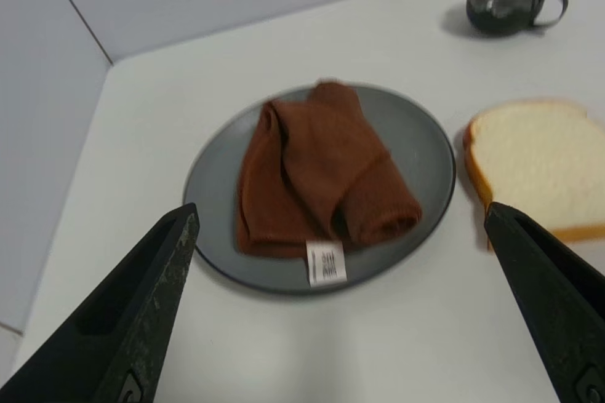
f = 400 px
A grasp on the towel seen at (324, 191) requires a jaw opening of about 11.8 centimeters.
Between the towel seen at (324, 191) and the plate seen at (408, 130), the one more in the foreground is the towel.
